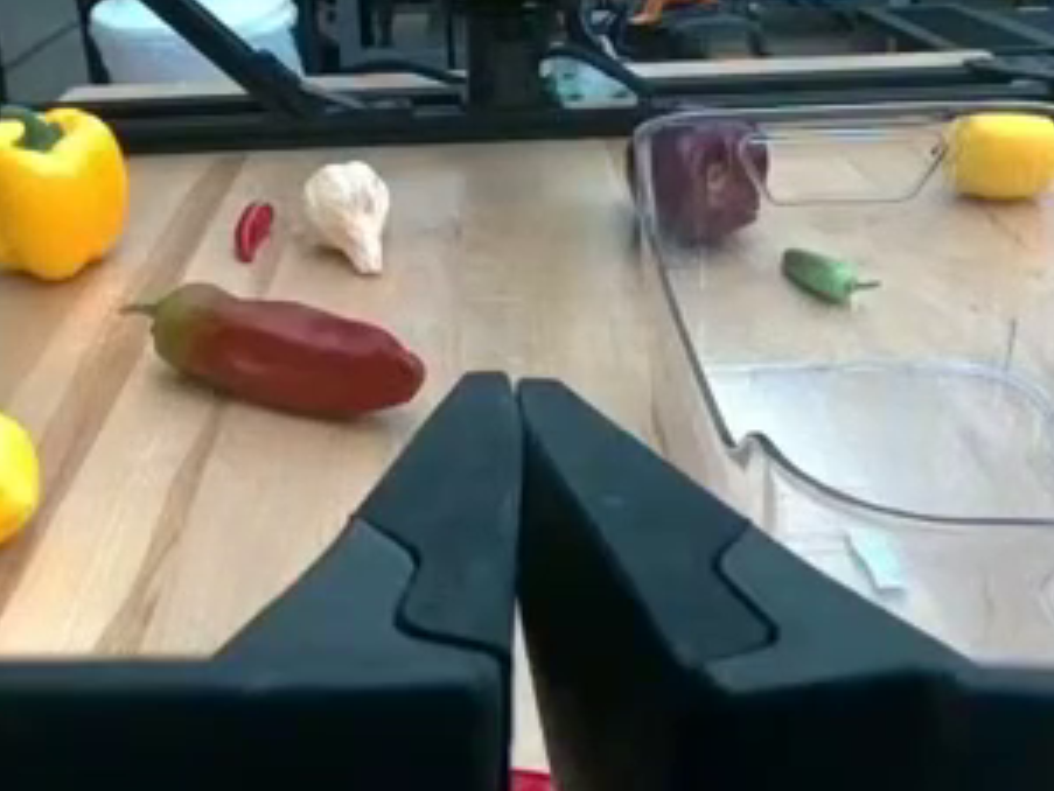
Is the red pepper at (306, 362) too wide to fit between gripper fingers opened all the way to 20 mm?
Yep.

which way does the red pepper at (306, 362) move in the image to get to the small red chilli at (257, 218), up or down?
up

